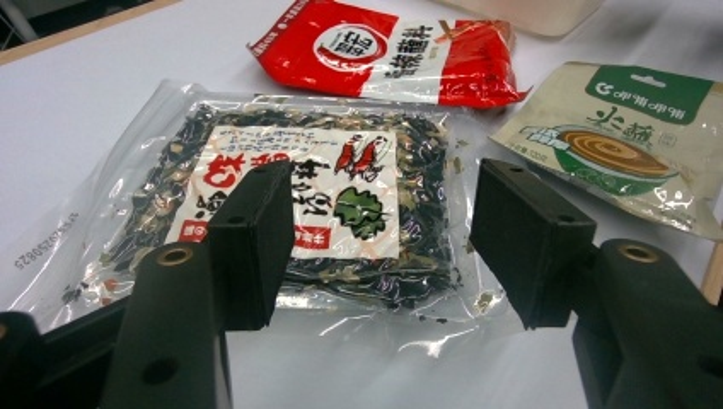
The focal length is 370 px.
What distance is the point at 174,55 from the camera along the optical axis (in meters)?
0.33

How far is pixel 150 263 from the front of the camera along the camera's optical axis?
7.4cm

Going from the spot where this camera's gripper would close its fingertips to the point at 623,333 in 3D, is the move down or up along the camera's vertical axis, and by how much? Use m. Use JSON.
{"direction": "down", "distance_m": 0.026}

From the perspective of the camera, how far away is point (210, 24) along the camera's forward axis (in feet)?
1.20

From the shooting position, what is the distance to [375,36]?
344mm

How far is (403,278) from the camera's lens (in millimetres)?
170

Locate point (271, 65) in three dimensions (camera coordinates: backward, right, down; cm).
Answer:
(-28.9, -7.0, -10.9)

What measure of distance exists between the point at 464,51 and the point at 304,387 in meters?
0.27

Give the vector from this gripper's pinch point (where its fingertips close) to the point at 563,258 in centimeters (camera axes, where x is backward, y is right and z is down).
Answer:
(2.8, 3.9, 1.6)

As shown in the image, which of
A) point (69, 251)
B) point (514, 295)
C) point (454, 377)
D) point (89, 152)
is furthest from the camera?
point (89, 152)

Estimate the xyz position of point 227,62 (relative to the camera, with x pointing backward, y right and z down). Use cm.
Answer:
(-31.9, -11.6, -12.3)

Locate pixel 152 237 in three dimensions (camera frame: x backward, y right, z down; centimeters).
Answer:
(-18.8, -10.7, 1.7)

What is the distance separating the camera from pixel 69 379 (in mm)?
62

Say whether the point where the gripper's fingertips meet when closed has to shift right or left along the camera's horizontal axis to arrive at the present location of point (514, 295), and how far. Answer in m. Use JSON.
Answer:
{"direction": "right", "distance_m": 0.034}

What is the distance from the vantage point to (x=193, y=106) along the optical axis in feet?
0.86

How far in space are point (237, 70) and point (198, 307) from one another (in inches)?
11.38

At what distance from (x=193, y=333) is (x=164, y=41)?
36.8 centimetres

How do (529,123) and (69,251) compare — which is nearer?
(69,251)

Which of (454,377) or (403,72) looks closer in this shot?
(454,377)

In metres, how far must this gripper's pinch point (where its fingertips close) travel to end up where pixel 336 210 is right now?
0.09

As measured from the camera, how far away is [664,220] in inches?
7.61

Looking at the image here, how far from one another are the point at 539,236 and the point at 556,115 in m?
0.23

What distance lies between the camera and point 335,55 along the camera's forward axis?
1.027 ft

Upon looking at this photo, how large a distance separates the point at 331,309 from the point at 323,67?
209 millimetres

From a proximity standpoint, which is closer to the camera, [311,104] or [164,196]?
[164,196]

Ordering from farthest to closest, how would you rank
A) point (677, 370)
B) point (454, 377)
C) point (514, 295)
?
point (454, 377) > point (514, 295) > point (677, 370)

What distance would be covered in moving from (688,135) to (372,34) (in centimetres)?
26.2
